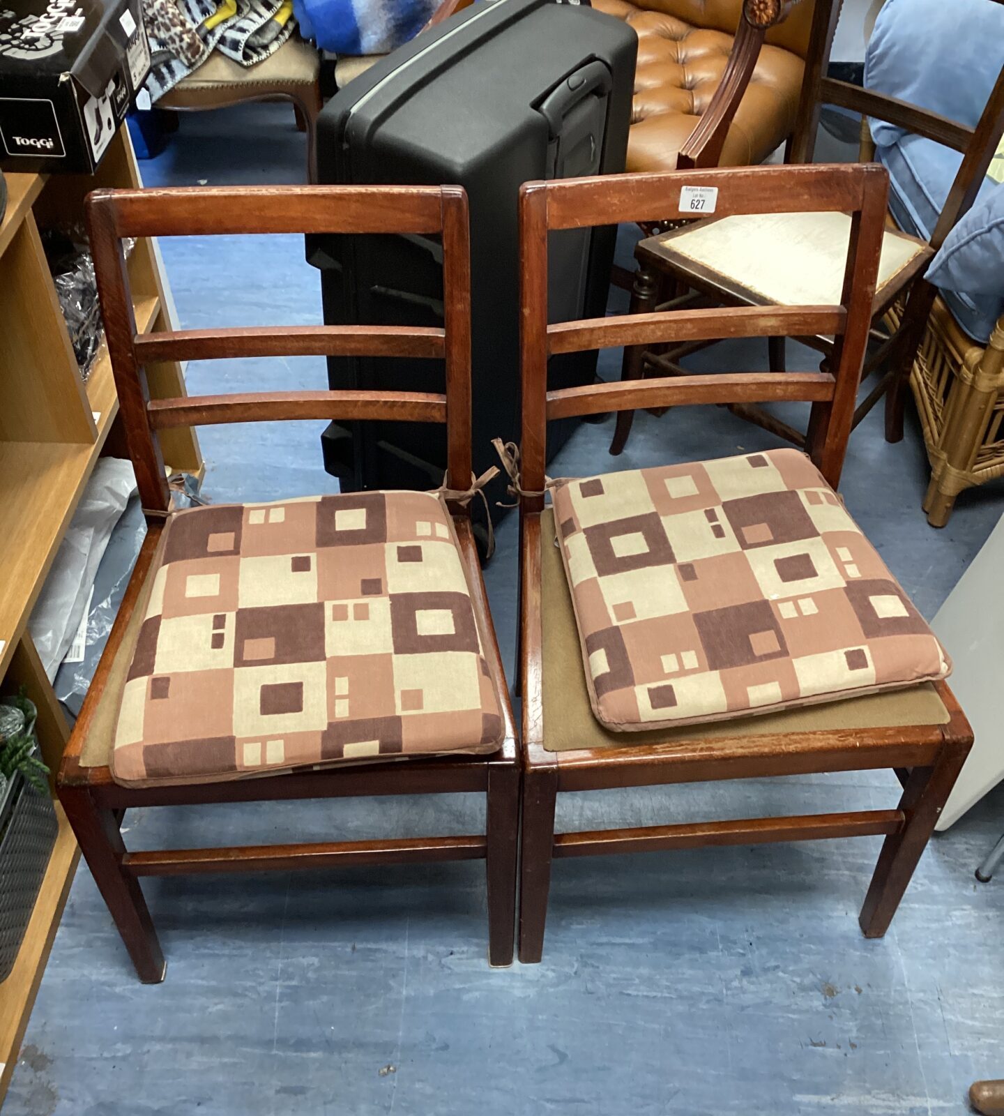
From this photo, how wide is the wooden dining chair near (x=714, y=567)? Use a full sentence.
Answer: The wooden dining chair near (x=714, y=567) is approximately 0.36 m in width.
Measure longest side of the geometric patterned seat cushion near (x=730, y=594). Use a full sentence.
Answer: The estimated length of the geometric patterned seat cushion near (x=730, y=594) is 0.39 m.
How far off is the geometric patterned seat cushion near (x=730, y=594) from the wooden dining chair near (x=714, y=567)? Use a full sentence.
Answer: The geometric patterned seat cushion near (x=730, y=594) lies at a distance from the wooden dining chair near (x=714, y=567) of about 0.04 m.
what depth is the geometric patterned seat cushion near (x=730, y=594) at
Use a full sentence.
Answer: The camera is separated from the geometric patterned seat cushion near (x=730, y=594) by 1.60 m.
